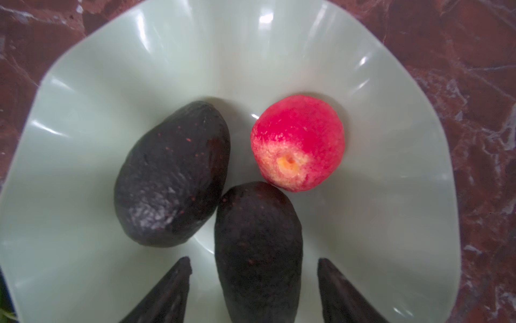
> In the real world, how wide is the avocado at <171, 179>? I need it in centimetres. Return JSON.
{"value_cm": 5.6}
> At what distance from the camera does the bowl at <237, 54> appear? I need it in centimetres. Return JSON.
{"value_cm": 11.4}
> What distance is the avocado at <171, 179> from the camera at? I need it in centimetres. Return JSON.
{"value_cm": 9.3}
